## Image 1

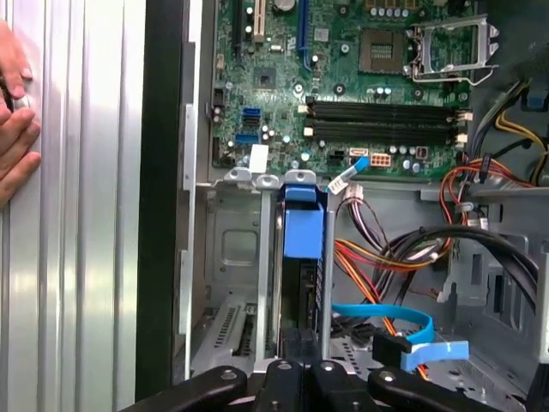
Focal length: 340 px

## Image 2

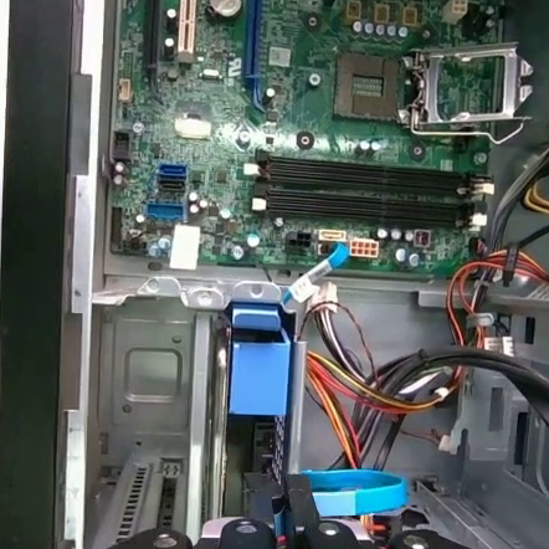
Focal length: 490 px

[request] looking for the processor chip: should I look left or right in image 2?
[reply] Right
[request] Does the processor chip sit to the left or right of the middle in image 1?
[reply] Right
